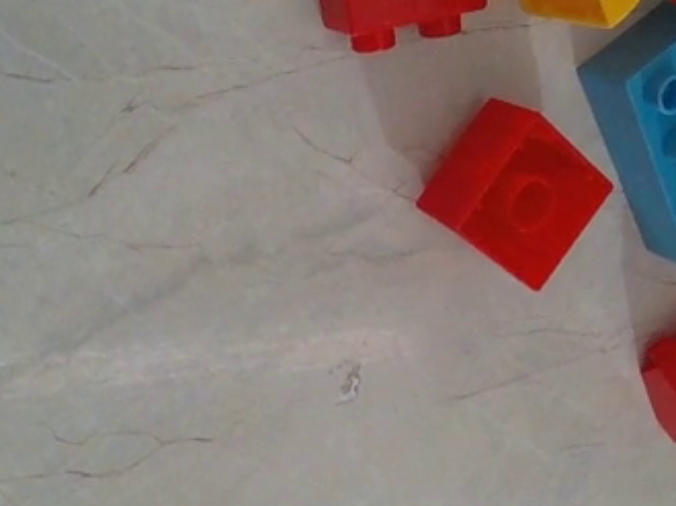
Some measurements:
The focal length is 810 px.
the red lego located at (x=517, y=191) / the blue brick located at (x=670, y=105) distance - 4.6cm
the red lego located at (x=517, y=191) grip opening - 3.6cm
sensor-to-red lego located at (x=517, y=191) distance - 18.2cm
